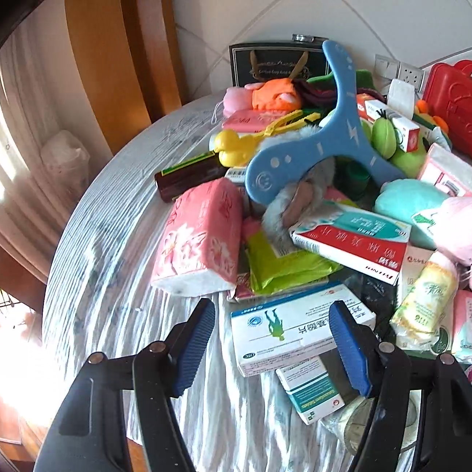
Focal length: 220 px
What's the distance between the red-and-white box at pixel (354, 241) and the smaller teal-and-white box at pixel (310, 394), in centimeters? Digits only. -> 13.5
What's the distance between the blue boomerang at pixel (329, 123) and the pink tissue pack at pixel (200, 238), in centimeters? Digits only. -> 18.8
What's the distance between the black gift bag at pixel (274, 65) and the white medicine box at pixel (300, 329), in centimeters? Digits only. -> 60.3
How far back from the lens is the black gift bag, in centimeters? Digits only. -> 44.4
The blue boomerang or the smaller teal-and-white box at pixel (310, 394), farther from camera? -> blue boomerang
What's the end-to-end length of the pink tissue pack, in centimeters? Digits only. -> 12.3
